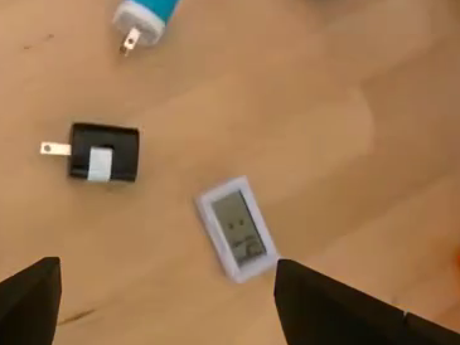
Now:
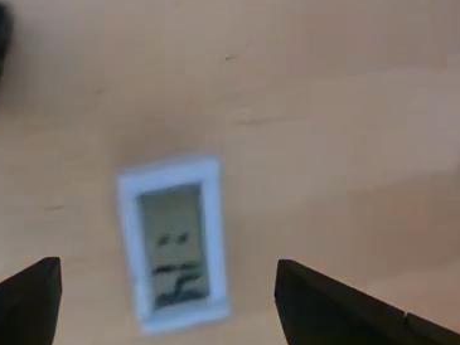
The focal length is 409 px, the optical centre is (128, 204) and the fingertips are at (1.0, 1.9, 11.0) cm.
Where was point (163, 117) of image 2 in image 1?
[211, 161]
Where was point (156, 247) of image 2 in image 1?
[229, 230]
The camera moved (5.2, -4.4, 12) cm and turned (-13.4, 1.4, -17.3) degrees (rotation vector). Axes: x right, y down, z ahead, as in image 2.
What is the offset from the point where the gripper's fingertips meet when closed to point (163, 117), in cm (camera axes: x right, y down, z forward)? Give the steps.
Match in image 1: (211, 161)
Lens distortion: small
Without the rotation = (211, 161) rotated by (13.4, -1.4, 17.3) degrees = (228, 89)
Parallax in x = 228 − 163 = 65 px
Pixels from centre = 228 − 128 = 100 px
Depth = (focal length × move right − pixels from centre × move ahead) ÷ parallax = (409 × 5.2 − 100 × 12) ÷ 65 = (2126.8 − 1200) ÷ 65 = 926.8 ÷ 65 = 14.3 cm
Right of the camera = (x − centre x) × depth ÷ focal length = (163 − 128) × 14.3 ÷ 409 = 1.2 cm
Down from the camera = (y − centre y) × depth ÷ focal length = (117 − 204) × 14.3 ÷ 409 = -3.0 cm
From the fingertips = (right, down, depth) − fingertips = (1.2, -3.0, 14.3) − (1.0, 1.9, 11.0) = (0.2, -4.9, 3.3) cm
Between the fingers? no
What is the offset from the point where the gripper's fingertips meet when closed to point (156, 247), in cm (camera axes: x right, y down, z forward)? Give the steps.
Match in image 1: (229, 230)
Lens distortion: small
Without the rotation = (229, 230) rotated by (13.4, -1.4, 17.3) degrees = (221, 163)
Parallax in y = 163 − 247 = -84 px
Pixels from centre = 163 − 204 = -41 px
Depth = (focal length × move down − pixels from centre × move ahead) ÷ parallax = (409 × (-4.4) − (-41) × 12) ÷ (-84) = (-1799.6 − (-492)) ÷ (-84) = -1307.6 ÷ (-84) = 15.6 cm
Right of the camera = (x − centre x) × depth ÷ focal length = (156 − 128) × 15.6 ÷ 409 = 1.1 cm
Down from the camera = (y − centre y) × depth ÷ focal length = (247 − 204) × 15.6 ÷ 409 = 1.6 cm
From the fingertips = (right, down, depth) − fingertips = (1.1, 1.6, 15.6) − (1.0, 1.9, 11.0) = (0.1, -0.3, 4.6) cm
Between the fingers? no
